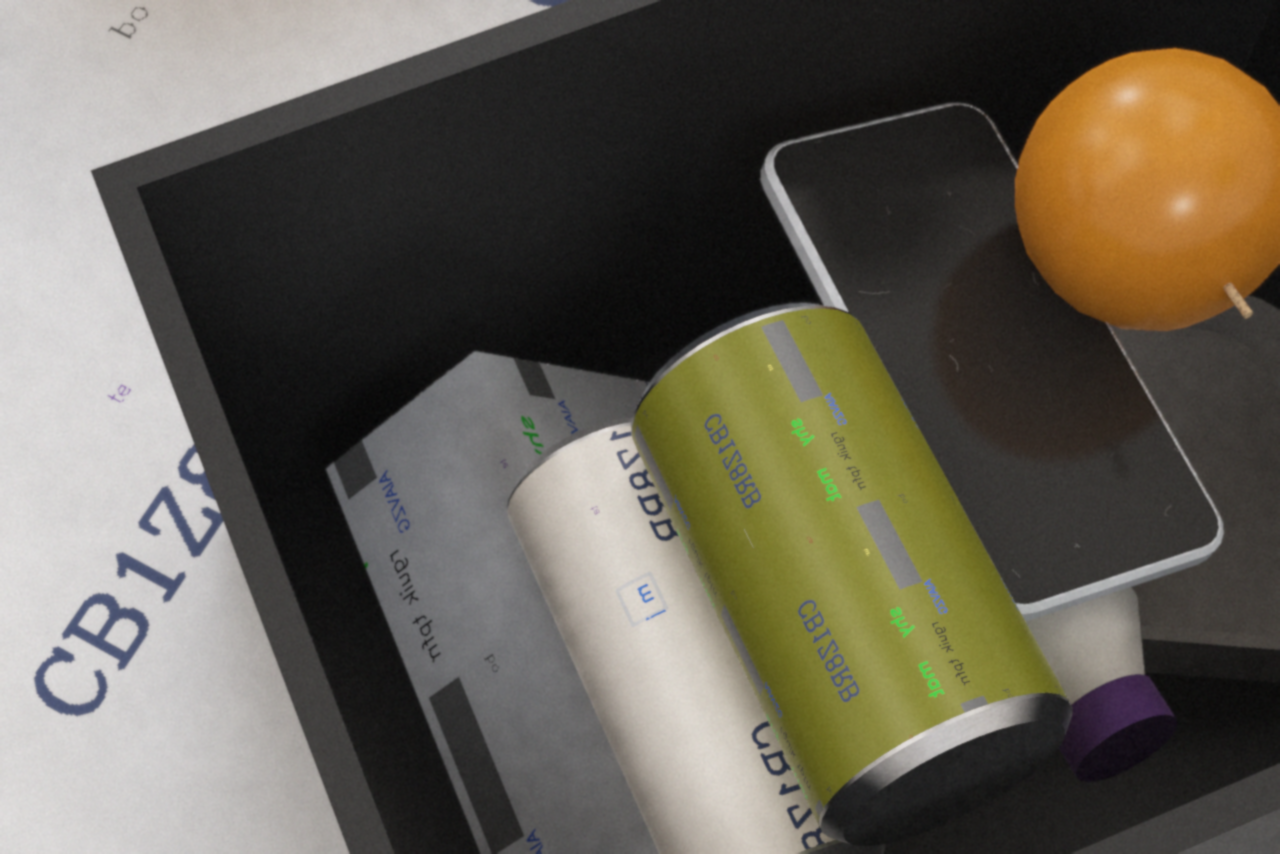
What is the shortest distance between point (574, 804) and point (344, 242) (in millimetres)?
169

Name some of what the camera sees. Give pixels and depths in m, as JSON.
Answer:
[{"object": "can", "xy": [846, 575], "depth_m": 0.543}]

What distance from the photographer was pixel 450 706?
0.676 meters

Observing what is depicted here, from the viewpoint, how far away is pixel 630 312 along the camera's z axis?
0.770 m

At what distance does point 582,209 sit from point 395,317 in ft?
0.216

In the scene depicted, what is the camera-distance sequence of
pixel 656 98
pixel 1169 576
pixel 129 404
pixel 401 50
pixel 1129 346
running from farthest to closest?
pixel 401 50, pixel 129 404, pixel 1129 346, pixel 1169 576, pixel 656 98

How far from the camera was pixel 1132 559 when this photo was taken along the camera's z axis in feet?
1.997

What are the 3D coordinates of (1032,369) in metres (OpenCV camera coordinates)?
(0.106, -0.016, 0.633)

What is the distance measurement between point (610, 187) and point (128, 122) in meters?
0.241

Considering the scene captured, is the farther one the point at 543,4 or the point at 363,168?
the point at 543,4

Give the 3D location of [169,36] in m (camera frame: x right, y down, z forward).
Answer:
(-0.173, -0.144, 0.863)

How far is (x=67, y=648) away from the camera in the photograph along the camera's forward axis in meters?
0.769

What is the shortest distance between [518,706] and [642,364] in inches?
7.10

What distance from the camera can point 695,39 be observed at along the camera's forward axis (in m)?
0.634

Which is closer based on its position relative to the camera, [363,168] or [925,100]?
[363,168]

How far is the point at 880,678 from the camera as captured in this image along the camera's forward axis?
0.532 meters

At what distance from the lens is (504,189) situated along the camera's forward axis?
66.4cm

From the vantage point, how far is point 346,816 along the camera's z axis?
523 millimetres
